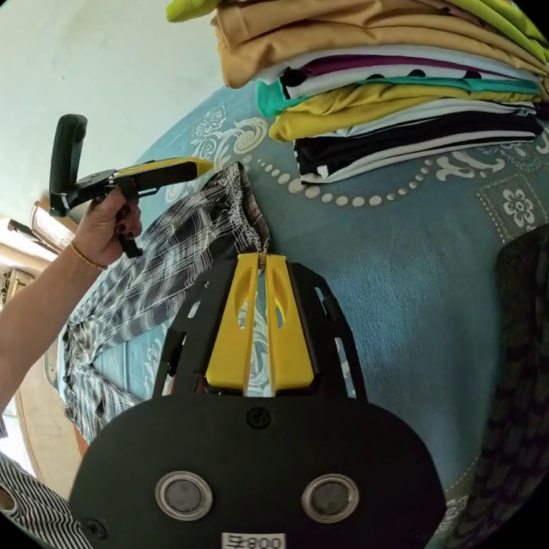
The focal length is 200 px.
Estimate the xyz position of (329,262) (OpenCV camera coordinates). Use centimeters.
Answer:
(4.9, -1.1, 17.9)

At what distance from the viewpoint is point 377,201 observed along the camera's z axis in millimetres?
168

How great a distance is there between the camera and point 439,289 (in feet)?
0.419

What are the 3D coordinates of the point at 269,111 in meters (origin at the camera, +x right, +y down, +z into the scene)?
(-0.002, -0.151, 0.153)

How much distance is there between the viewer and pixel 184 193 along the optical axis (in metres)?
0.334

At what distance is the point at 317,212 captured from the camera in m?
0.197

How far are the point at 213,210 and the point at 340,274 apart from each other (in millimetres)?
187

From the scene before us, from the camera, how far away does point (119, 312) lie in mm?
337

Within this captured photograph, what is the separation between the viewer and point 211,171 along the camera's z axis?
309 millimetres

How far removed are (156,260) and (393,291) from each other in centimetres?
33.7

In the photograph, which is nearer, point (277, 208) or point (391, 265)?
point (391, 265)

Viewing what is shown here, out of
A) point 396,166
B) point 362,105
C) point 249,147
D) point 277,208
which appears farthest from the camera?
point 249,147

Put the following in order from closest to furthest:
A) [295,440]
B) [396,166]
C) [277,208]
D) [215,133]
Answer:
[295,440], [396,166], [277,208], [215,133]

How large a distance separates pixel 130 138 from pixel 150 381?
2.514 ft

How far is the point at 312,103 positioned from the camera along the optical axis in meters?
0.129

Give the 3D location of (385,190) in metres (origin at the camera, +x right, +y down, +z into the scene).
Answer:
(0.106, -0.077, 0.166)

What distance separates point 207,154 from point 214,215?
180 mm

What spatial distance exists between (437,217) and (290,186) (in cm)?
15.7

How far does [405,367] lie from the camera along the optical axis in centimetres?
12.7

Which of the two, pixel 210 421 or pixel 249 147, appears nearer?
pixel 210 421

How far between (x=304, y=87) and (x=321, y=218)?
0.117 metres

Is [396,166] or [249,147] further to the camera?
[249,147]

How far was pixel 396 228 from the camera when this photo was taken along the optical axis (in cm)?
15.5
